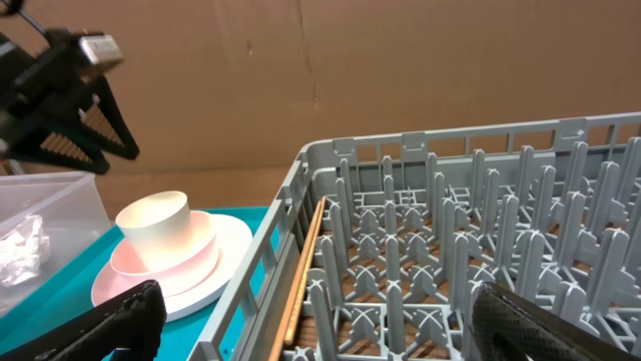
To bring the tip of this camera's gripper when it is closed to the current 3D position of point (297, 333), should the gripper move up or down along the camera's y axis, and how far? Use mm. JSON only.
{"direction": "down", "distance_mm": 103}

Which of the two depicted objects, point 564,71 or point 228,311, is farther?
point 564,71

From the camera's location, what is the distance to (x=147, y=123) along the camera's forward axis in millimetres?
685

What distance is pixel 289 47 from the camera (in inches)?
21.83

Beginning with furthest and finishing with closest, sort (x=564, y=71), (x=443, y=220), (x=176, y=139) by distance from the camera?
(x=176, y=139) > (x=564, y=71) > (x=443, y=220)

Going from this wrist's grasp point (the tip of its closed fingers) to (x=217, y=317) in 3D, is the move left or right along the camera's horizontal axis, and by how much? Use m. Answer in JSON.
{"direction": "left", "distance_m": 0.062}

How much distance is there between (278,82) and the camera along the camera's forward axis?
0.587m

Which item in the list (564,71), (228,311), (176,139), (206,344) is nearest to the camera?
(206,344)

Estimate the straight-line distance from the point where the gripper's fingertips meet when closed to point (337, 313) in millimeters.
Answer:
217

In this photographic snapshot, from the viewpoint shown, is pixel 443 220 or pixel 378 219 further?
pixel 378 219

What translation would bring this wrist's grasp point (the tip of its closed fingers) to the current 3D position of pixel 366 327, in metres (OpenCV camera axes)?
(0.041, 0.091, 0.180)

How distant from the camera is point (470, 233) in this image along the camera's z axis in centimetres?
35.2

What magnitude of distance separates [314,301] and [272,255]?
0.075 metres

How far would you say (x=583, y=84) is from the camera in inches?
19.51

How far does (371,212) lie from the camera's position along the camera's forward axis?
41.1cm

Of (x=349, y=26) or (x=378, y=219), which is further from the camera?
(x=349, y=26)

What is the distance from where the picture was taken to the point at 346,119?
59.4 centimetres

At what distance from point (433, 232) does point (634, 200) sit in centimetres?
22.7

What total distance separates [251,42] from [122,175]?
1.506 ft

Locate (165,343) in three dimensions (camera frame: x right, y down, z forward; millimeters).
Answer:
(-145, 157, 307)

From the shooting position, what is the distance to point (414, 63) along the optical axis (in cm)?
52.9

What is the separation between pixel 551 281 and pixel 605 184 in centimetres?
11.8

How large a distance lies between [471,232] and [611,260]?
14.2 cm

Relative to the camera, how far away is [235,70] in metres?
0.592

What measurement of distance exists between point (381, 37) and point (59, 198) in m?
0.515

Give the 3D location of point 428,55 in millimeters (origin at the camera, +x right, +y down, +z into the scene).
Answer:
(177, -198, 520)

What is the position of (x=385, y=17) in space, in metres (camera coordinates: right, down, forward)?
(0.106, -0.253, 0.507)
